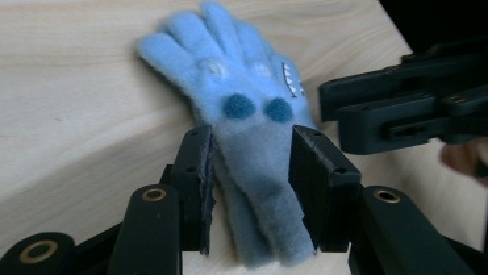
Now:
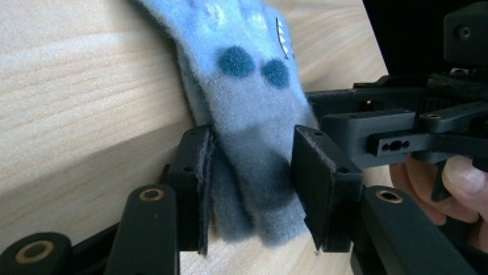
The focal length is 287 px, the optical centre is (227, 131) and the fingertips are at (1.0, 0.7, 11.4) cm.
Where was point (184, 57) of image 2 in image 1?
[196, 108]
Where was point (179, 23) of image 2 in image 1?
[189, 82]
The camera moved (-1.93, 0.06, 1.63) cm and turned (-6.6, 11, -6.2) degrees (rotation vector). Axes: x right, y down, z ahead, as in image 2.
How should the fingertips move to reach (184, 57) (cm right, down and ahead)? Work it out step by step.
In image 1: (196, 108)
Lens distortion: small
Without the rotation = (196, 108) rotated by (6.6, -11, 6.2) degrees = (142, 66)
Disparity in x = 142 - 184 = -42 px
Pixels from centre = 142 - 227 = -85 px
Depth = (focal length * move right - pixels from centre * move ahead) / disparity = (287 * (-1.93) - (-85) * 1.63) / (-42) = (-553.91 - (-138.55)) / (-42) = -415.36 / (-42) = 9.9 cm
Right of the camera = (x - centre x) * depth / focal length = (184 - 227) * 9.9 / 287 = -1.5 cm
Down from the camera = (y - centre y) * depth / focal length = (57 - 131) * 9.9 / 287 = -2.6 cm
Offset = (right, down, depth) - fingertips = (-1.5, -2.6, 9.9) - (1.0, 0.7, 11.4) = (-2.5, -3.3, -1.5) cm
If I closed now, would that point be between the fingertips? no
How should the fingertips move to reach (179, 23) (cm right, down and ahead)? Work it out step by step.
In image 1: (189, 82)
Lens distortion: small
Without the rotation = (189, 82) rotated by (6.6, -11, 6.2) degrees = (137, 37)
Disparity in x = 137 - 179 = -42 px
Pixels from centre = 137 - 227 = -90 px
Depth = (focal length * move right - pixels from centre * move ahead) / disparity = (287 * (-1.93) - (-90) * 1.63) / (-42) = (-553.91 - (-146.7)) / (-42) = -407.21 / (-42) = 9.7 cm
Right of the camera = (x - centre x) * depth / focal length = (179 - 227) * 9.7 / 287 = -1.6 cm
Down from the camera = (y - centre y) * depth / focal length = (23 - 131) * 9.7 / 287 = -3.7 cm
Offset = (right, down, depth) - fingertips = (-1.6, -3.7, 9.7) - (1.0, 0.7, 11.4) = (-2.6, -4.4, -1.7) cm
If I closed now, would that point be between the fingertips? no
